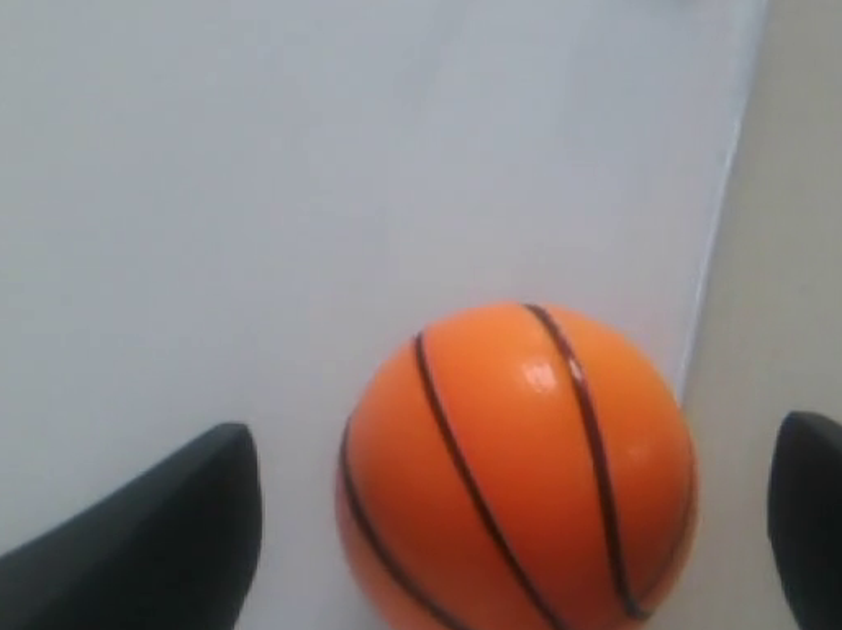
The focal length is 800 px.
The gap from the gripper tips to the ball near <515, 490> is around 16 millimetres.
